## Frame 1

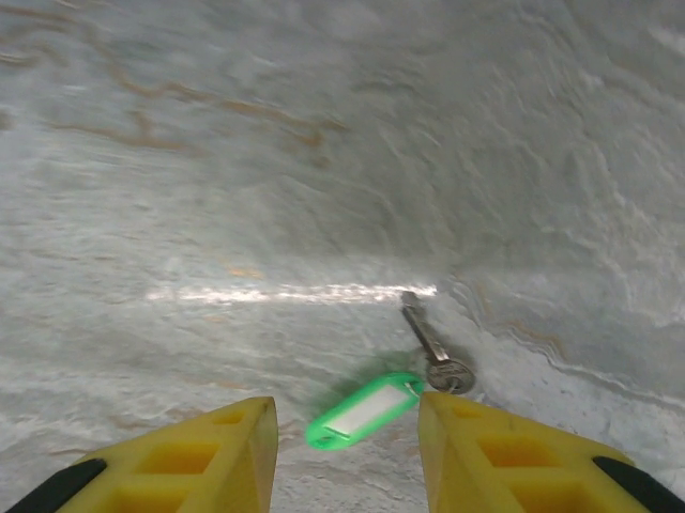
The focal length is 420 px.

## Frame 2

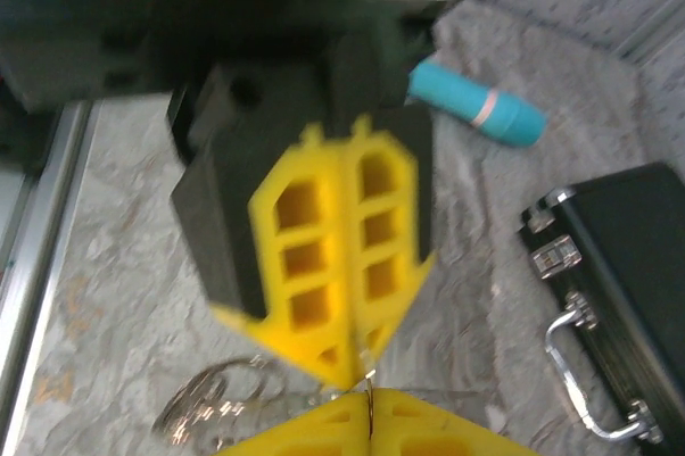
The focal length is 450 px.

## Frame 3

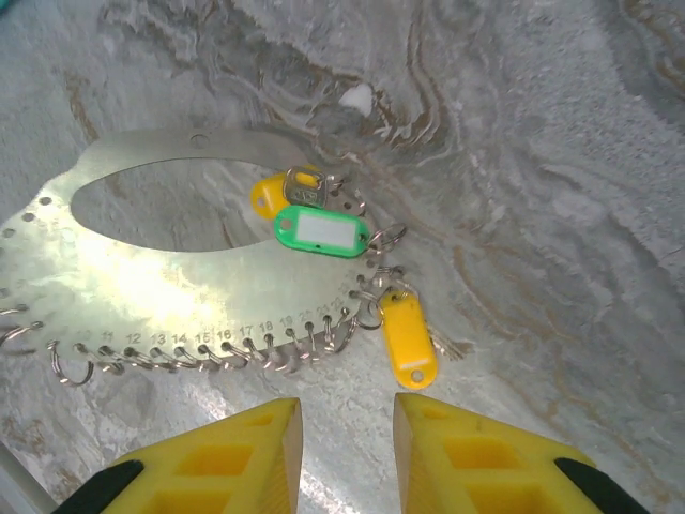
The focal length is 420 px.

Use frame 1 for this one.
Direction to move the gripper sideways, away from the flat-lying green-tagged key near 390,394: left.
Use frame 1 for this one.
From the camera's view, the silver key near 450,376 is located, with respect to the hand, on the right.
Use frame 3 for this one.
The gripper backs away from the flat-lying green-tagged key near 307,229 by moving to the right.
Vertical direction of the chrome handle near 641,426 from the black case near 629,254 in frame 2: down
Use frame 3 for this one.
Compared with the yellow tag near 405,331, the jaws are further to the left in the image.
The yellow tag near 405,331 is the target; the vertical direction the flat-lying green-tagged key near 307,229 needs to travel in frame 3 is down.
